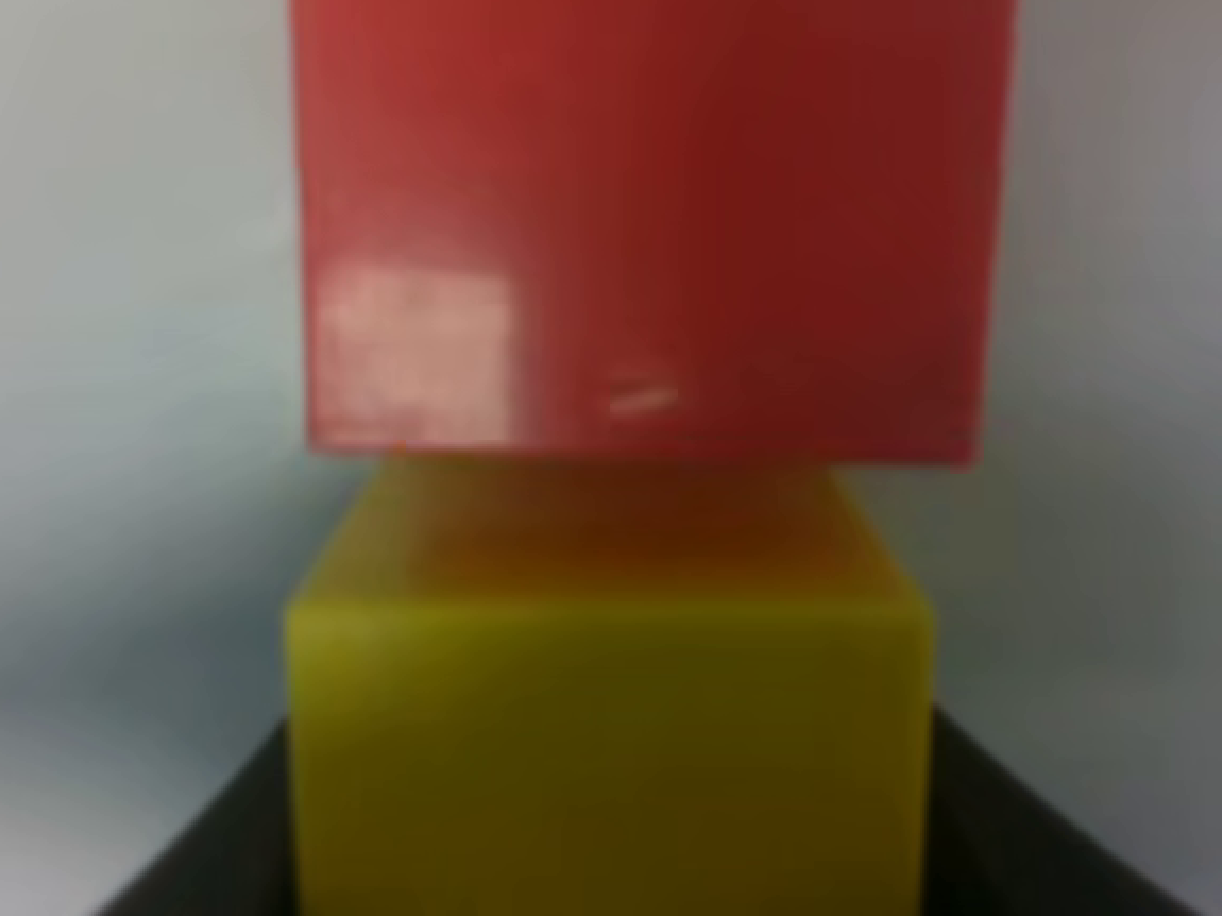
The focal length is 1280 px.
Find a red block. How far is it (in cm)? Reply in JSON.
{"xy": [653, 156], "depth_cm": 7.9}
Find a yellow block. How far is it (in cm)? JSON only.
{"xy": [606, 691], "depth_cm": 8.6}
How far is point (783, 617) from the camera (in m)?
0.09
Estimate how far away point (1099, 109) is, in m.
0.11
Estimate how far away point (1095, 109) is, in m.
0.11
